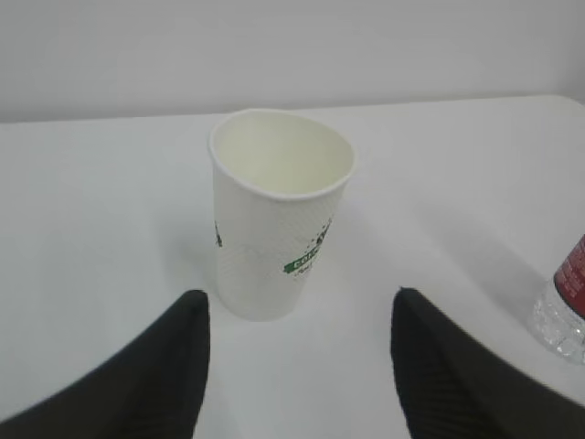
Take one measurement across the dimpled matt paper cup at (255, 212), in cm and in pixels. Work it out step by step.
Physical size ≈ 12.4 cm
Edges: (221, 297), (296, 115)
Size in the image = √((296 - 221)² + (297 - 115)²) = 197 px
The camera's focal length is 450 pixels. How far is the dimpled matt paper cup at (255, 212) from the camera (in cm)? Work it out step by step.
Distance from the camera = focal length · physical size / size in the image = 450 · 12.4 / 197 = 28.3 cm
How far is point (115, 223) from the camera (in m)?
0.34
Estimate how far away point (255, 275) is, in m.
0.25
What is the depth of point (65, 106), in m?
0.46
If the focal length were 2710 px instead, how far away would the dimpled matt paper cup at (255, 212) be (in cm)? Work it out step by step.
Distance from the camera = focal length · physical size / size in the image = 2710 · 12.4 / 197 = 170.6 cm
